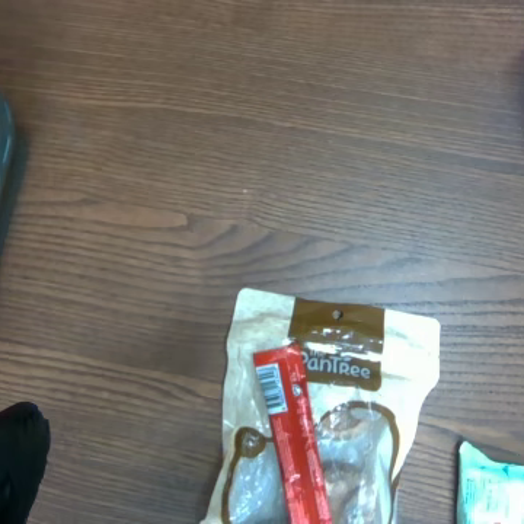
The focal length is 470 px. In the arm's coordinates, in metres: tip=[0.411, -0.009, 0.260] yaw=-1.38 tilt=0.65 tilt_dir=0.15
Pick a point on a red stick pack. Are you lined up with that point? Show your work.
Red stick pack: at (280, 363)
Going straight down, the gripper lands at: (278, 379)
Error right in the image ≈ 0.001 m
Error up in the image ≈ 0.011 m
Image right, in the arm's axes = (cos(yaw), sin(yaw)) = (cos(-1.38), sin(-1.38)) = (0.190, -0.982)
Image up, in the arm's axes = (-sin(yaw), cos(yaw)) = (0.982, 0.190)
Move = error right × image right + error up × image up = 0.001 × (0.190, -0.982) + 0.011 × (0.982, 0.190) = (0.011, 0.001) m
New position = tip + move = (0.411, -0.009) + (0.011, 0.001) = (0.422, -0.008) m
Distance to move = √(0.011² + 0.001²) = 0.011 m
Lined up (within 0.02 m)? 0.011 < 0.02, so yes
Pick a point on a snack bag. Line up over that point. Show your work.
Snack bag: at (370, 347)
Going straight down, the gripper lands at: (278, 379)
Error right in the image ≈ 0.067 m
Error up in the image ≈ 0.023 m
Image right, in the arm's axes = (cos(yaw), sin(yaw)) = (cos(-1.38), sin(-1.38)) = (0.190, -0.982)
Image up, in the arm's axes = (-sin(yaw), cos(yaw)) = (0.982, 0.190)
Move = error right × image right + error up × image up = 0.067 × (0.190, -0.982) + 0.023 × (0.982, 0.190) = (0.035, -0.061) m
New position = tip + move = (0.411, -0.009) + (0.035, -0.061) = (0.446, -0.070) m
Distance to move = √(0.035² + (-0.061)²) = 0.070 m
Lined up to begin with (within 0.02 m)? 0.070 ≥ 0.02, so no
